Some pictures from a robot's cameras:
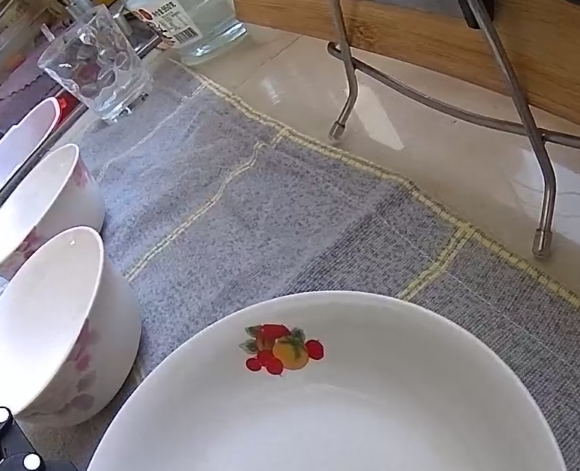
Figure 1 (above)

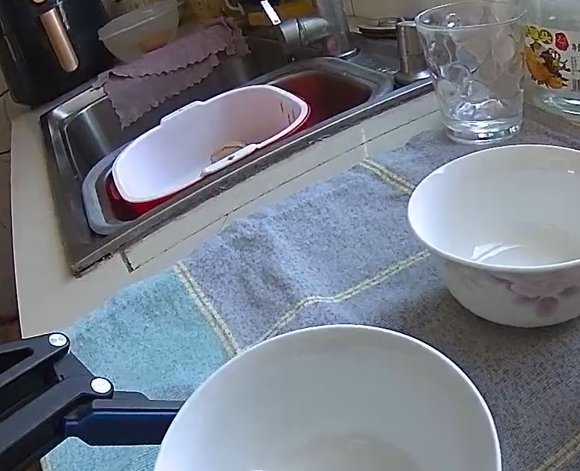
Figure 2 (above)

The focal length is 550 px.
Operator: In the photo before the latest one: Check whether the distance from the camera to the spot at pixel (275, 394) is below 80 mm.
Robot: No.
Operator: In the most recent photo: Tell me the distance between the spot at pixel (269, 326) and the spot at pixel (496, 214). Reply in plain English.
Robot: Straight-line distance, the spot at pixel (269, 326) to the spot at pixel (496, 214): 136 mm.
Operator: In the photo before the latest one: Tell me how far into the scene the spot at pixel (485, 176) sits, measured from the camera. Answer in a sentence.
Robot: Seen from the camera, the spot at pixel (485, 176) lies at a depth of 244 mm.
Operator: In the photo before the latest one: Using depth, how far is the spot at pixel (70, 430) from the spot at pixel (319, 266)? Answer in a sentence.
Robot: A string stretched from the spot at pixel (70, 430) to the spot at pixel (319, 266) would measure 163 mm.
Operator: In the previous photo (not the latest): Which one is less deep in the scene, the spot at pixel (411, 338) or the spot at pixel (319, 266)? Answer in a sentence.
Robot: In the comparison between the spot at pixel (411, 338) and the spot at pixel (319, 266), the closer to the camera is the spot at pixel (411, 338).
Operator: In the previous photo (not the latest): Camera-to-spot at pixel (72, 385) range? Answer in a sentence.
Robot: By my estimate, the spot at pixel (72, 385) is 245 mm from the camera.
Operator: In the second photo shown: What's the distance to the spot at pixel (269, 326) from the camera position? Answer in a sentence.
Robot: The spot at pixel (269, 326) sits 293 mm from the camera.
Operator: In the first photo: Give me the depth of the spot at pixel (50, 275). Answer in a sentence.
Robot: The camera sees the spot at pixel (50, 275) at a depth of 308 mm.
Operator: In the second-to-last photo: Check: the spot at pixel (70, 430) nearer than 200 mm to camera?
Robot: No.
